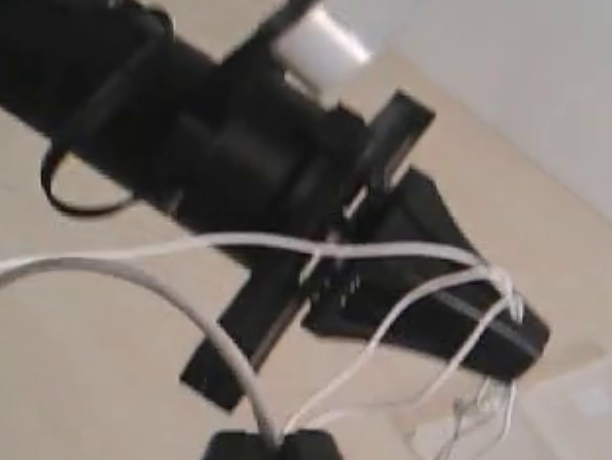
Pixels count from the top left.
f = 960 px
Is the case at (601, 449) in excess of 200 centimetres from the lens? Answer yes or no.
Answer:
no
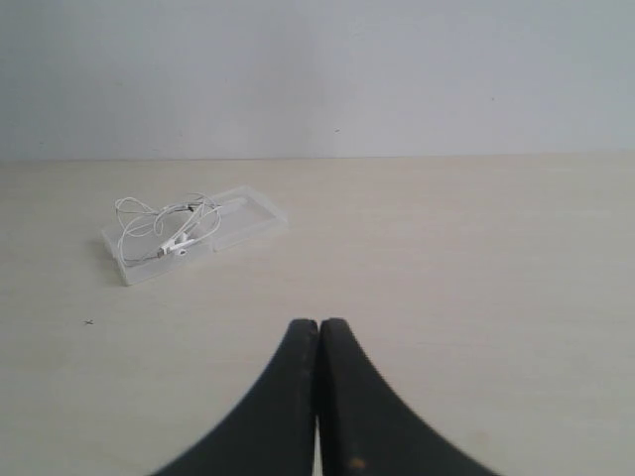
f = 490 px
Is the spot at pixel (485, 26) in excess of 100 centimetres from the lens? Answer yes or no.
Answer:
no
